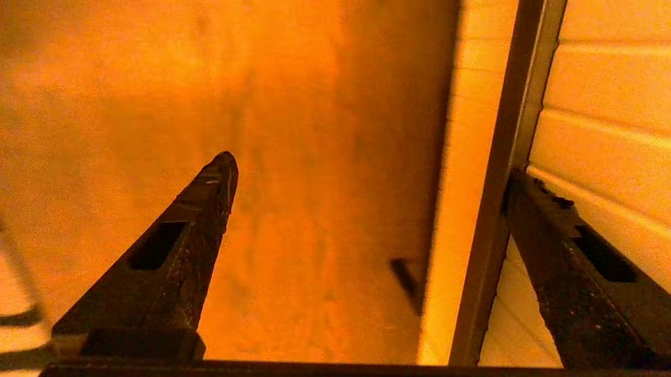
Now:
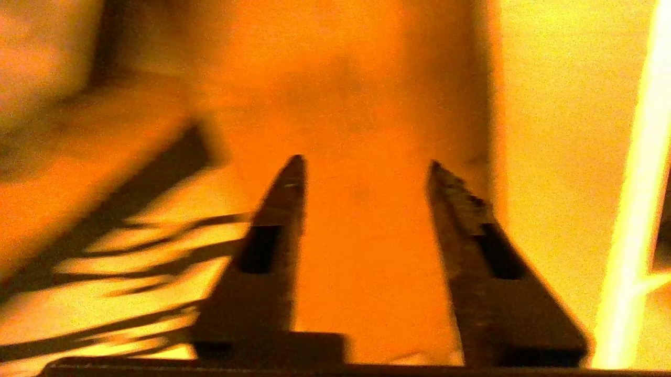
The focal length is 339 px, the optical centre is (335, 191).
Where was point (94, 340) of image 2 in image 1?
out of view
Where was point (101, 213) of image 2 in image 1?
out of view
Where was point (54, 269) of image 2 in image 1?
out of view
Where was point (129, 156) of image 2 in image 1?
out of view
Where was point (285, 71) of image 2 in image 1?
[156, 108]
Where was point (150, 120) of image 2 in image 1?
out of view
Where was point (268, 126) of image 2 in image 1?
[118, 182]
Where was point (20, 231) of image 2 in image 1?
out of view
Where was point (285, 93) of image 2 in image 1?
[152, 140]
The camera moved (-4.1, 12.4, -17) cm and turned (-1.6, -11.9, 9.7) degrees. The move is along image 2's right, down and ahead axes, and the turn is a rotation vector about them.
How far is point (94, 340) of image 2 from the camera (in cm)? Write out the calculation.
Same point in image 1: out of view, so can't triangulate
Estimated depth ≈ 72.2 cm
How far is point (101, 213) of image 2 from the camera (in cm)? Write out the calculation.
Same point in image 1: out of view, so can't triangulate
Estimated depth ≈ 61.5 cm
